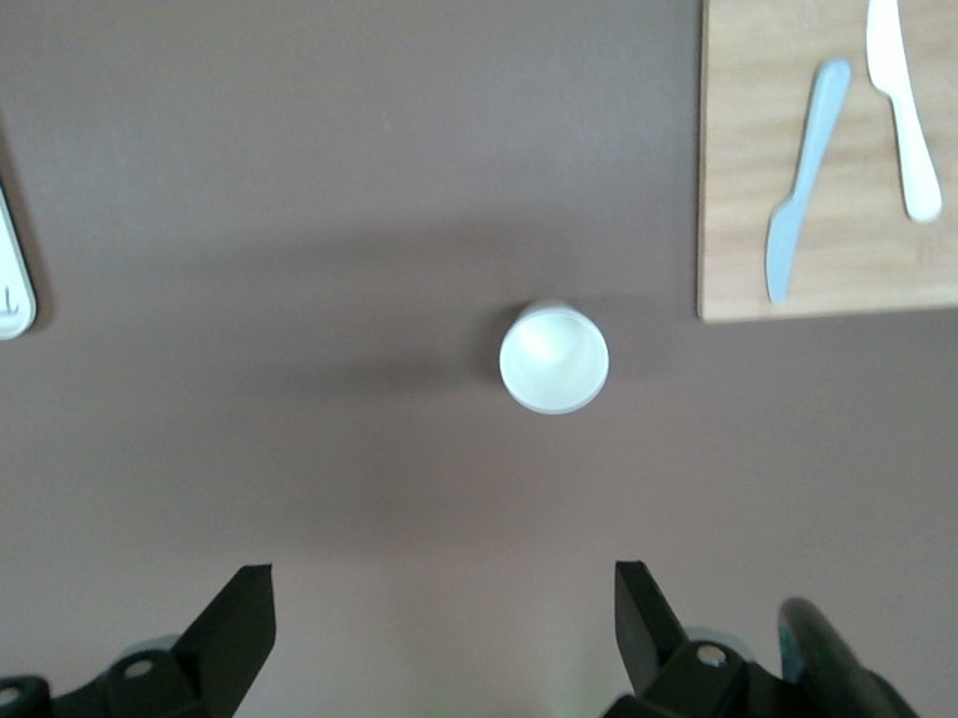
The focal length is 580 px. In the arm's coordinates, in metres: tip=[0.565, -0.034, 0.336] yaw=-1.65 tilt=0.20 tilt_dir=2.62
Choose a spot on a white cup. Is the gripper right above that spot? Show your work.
White cup: at (554, 355)
Going straight down, the gripper lands at: (500, 313)
Gap right in the picture: about 0.044 m
Gap up in the picture: about -0.024 m
Picture right, in the arm's axes = (cos(yaw), sin(yaw)) = (cos(-1.65), sin(-1.65)) = (-0.079, -0.997)
Picture up, in the arm's axes = (-sin(yaw), cos(yaw)) = (0.997, -0.079)
Move = gap right * picture right + gap up * picture up = 0.044 * (-0.079, -0.997) + (-0.024) * (0.997, -0.079) = (-0.027, -0.042) m
Target = tip + move = (0.565, -0.034) + (-0.027, -0.042) = (0.538, -0.076) m
Length of the move = sqrt((-0.027)^2 + (-0.042)^2) = 0.050 m
Lined up (within 0.02 m)? 0.050 >= 0.02, so no
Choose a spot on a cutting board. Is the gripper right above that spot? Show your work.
Cutting board: at (865, 258)
Going straight down, the gripper lands at: (500, 313)
Gap right in the picture: about 0.283 m
Gap up in the picture: about 0.049 m
Picture right, in the arm's axes = (cos(yaw), sin(yaw)) = (cos(-1.65), sin(-1.65)) = (-0.079, -0.997)
Picture up, in the arm's axes = (-sin(yaw), cos(yaw)) = (0.997, -0.079)
Move = gap right * picture right + gap up * picture up = 0.283 * (-0.079, -0.997) + 0.049 * (0.997, -0.079) = (0.026, -0.286) m
Target = tip + move = (0.565, -0.034) + (0.026, -0.286) = (0.591, -0.320) m
Length of the move = sqrt(0.026^2 + (-0.286)^2) = 0.287 m
Lined up (within 0.02 m)? 0.287 >= 0.02, so no
